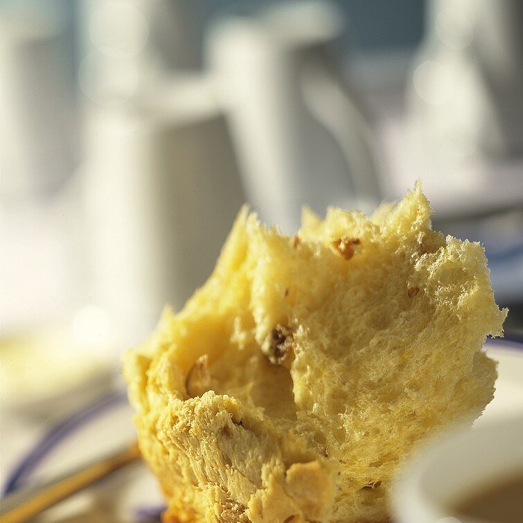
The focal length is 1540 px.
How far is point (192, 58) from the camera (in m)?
1.04
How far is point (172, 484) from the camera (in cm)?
50.7
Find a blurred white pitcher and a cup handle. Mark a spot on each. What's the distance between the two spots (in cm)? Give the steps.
Blurred white pitcher: pixel (158, 200), depth ~ 71.1 cm
Cup handle: pixel (343, 127), depth ~ 83.1 cm
Difference across the image ~ 10.3 cm
Depth difference = 83.1 - 71.1 = 12.0 cm
Distance = sqrt(difference across the image**2 + depth difference**2) = sqrt(10.3**2 + 12.0**2) = 15.8 cm
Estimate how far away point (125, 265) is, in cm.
72.2
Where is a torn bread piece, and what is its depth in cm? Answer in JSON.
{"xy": [310, 375], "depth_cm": 48.3}
